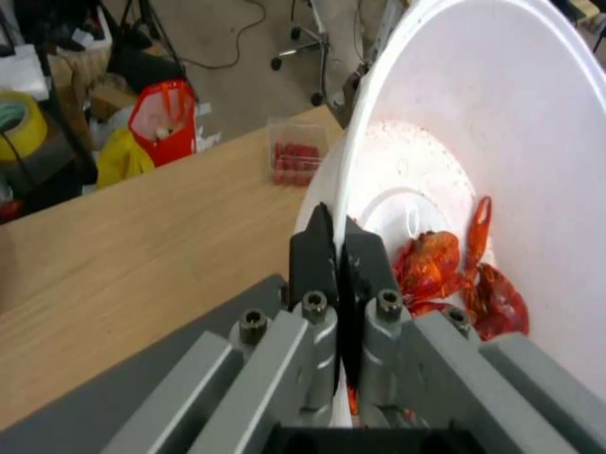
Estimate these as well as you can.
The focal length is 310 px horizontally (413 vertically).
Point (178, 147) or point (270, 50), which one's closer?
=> point (178, 147)
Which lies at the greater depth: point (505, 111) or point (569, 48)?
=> point (505, 111)
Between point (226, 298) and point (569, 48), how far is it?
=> 18.2in
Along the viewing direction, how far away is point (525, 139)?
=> 8.4in
